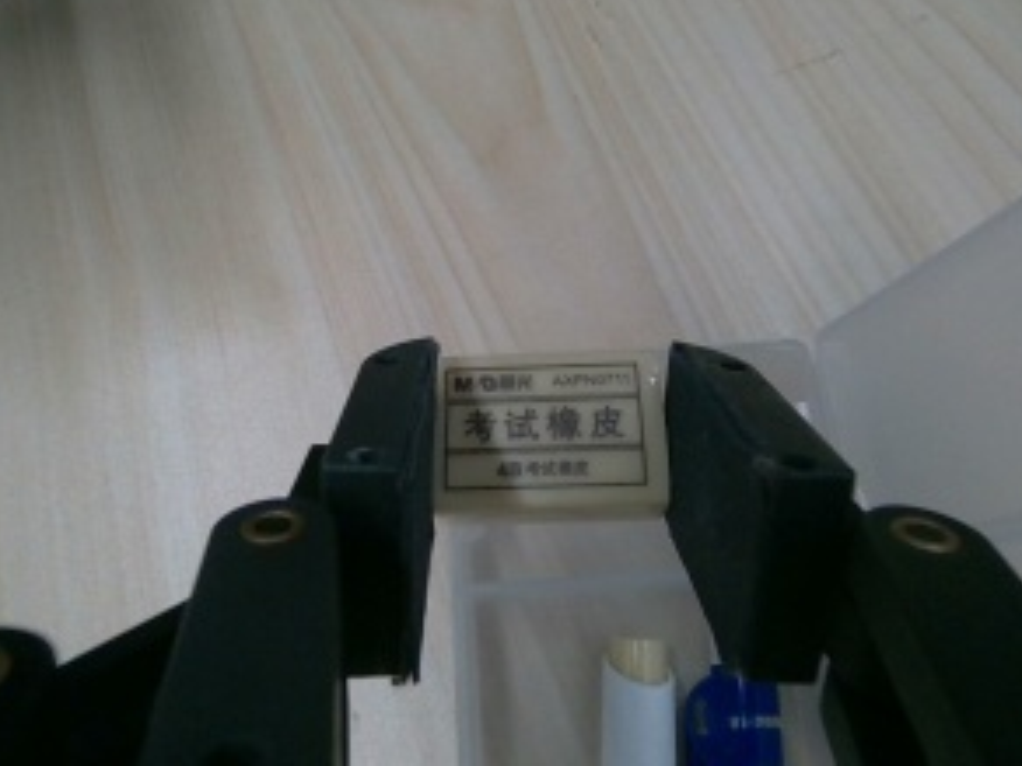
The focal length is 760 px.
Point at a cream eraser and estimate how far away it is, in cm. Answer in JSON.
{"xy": [547, 428], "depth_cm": 9.5}
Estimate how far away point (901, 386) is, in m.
0.15
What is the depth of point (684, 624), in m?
0.15
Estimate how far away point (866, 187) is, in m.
0.18
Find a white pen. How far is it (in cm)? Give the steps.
Pixel: (645, 697)
Edges: (603, 701), (677, 701)
Apparent size = 677 - 603 = 74 px
True size ≈ 1.3 cm
Distance = focal length · true size / apparent size = 760 · 1.3 / 74 = 13.4 cm
